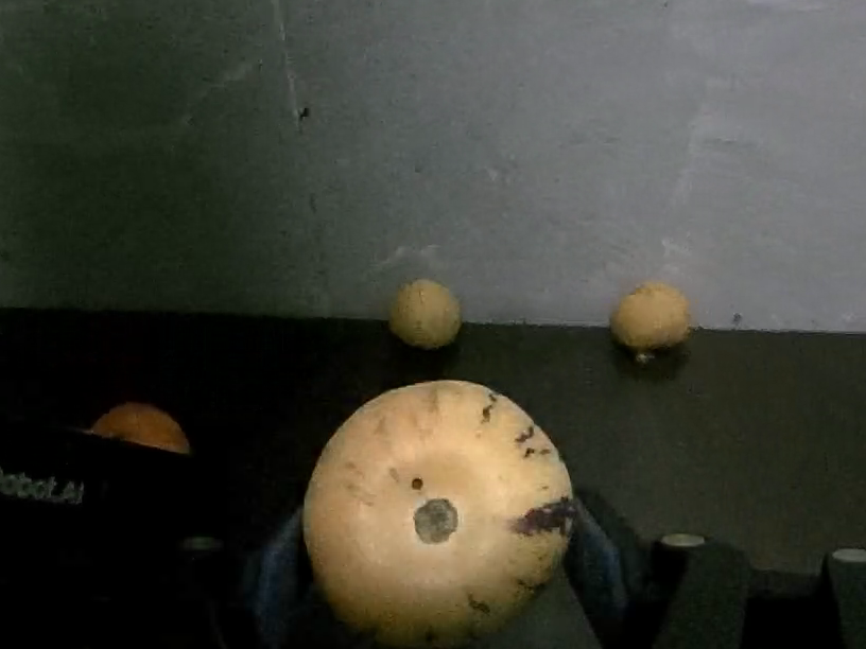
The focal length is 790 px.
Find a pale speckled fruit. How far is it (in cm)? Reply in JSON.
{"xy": [422, 312], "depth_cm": 27.9}
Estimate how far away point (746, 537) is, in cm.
22.3
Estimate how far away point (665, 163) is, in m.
0.254
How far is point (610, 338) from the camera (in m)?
0.291
